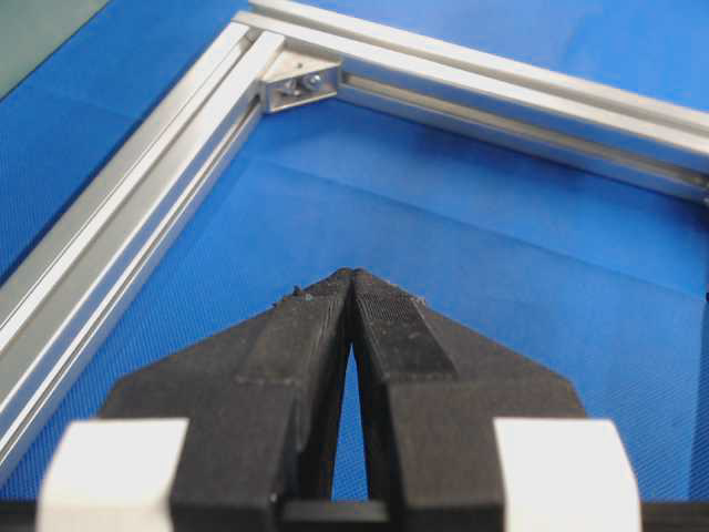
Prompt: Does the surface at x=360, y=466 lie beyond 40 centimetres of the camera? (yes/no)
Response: No

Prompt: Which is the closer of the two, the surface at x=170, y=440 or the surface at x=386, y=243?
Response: The surface at x=170, y=440

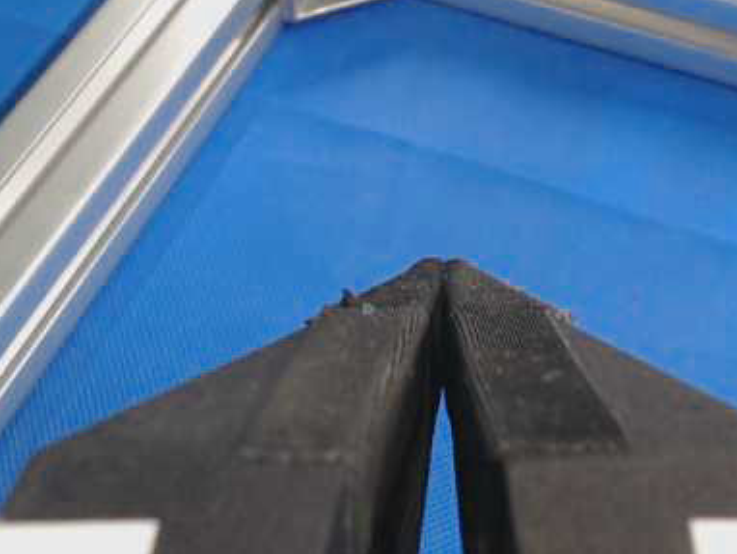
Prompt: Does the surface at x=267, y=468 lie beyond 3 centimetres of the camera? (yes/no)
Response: Yes

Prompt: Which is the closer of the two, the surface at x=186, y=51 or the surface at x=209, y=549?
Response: The surface at x=209, y=549

